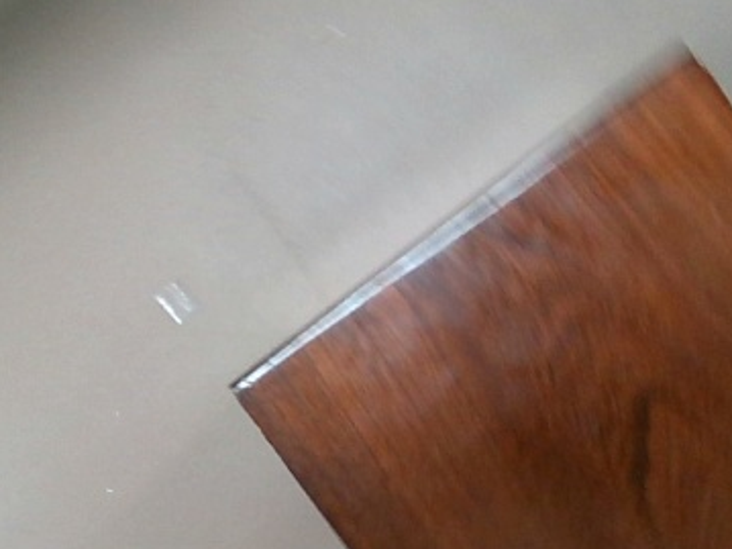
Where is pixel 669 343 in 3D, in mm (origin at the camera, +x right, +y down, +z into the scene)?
(133, 32, 368)

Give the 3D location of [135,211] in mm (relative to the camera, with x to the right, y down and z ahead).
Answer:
(-177, -48, 593)

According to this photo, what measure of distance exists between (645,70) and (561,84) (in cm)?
5.4

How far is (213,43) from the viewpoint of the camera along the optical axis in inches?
23.00

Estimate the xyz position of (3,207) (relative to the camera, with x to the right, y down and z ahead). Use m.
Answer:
(-0.287, -0.054, 0.599)

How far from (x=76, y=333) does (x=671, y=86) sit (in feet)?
1.467

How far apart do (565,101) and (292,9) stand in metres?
0.202

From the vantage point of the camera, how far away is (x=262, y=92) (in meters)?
0.584

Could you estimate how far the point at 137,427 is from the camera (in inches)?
23.64

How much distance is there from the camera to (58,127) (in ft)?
1.946

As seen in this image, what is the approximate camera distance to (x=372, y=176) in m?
0.582

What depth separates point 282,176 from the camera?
1.921 ft

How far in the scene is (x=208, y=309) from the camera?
59.3cm

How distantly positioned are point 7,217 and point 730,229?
1.637ft

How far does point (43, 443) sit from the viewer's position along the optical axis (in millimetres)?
606

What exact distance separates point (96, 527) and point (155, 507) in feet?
0.180

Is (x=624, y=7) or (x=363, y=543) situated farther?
(x=624, y=7)

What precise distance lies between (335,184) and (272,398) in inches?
9.46

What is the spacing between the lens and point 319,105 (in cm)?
58.2

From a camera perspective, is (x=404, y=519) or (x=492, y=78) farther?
(x=492, y=78)
